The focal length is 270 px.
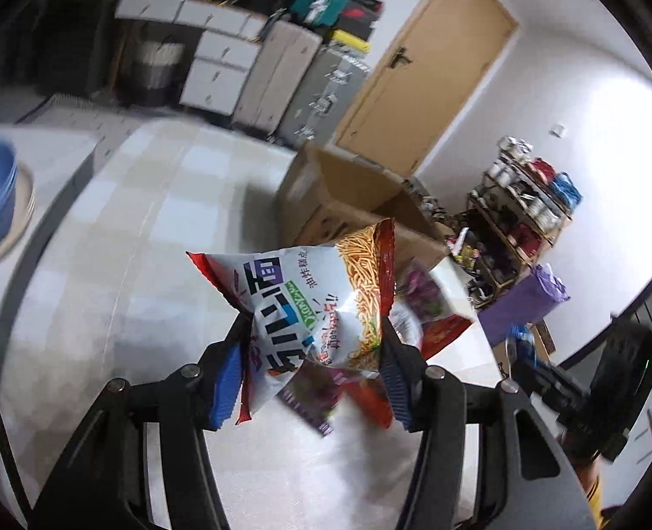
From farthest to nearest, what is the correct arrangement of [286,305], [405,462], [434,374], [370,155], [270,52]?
[370,155] → [270,52] → [405,462] → [286,305] → [434,374]

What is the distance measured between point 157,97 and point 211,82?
1.429ft

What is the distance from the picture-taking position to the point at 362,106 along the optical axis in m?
2.087

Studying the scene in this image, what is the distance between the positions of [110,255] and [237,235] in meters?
0.170

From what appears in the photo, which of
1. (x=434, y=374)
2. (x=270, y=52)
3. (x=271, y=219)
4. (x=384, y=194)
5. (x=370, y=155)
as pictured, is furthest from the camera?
(x=370, y=155)

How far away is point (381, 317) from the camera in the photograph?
110 millimetres

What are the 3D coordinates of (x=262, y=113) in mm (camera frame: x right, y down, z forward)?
(-435, -1049, 1587)

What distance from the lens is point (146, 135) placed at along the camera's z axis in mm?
372

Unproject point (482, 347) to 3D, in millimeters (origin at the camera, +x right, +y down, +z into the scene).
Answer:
(326, 173, 461)

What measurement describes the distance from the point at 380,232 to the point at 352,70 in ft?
5.848

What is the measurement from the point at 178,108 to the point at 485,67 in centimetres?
285.6

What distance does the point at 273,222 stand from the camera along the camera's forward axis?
39.1 centimetres

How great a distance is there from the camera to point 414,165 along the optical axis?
2.622 m

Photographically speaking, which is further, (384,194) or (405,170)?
(405,170)

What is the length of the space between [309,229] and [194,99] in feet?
5.911

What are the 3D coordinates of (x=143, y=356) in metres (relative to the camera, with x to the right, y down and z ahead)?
(-0.160, 0.083, 0.183)

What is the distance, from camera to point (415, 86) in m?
1.939

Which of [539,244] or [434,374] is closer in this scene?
[434,374]

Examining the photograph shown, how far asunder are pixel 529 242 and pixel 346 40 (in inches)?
75.66

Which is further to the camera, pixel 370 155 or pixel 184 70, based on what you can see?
pixel 370 155

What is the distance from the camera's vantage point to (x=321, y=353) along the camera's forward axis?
98 mm

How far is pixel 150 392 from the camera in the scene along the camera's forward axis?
63 millimetres

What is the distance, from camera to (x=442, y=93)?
77.99 inches
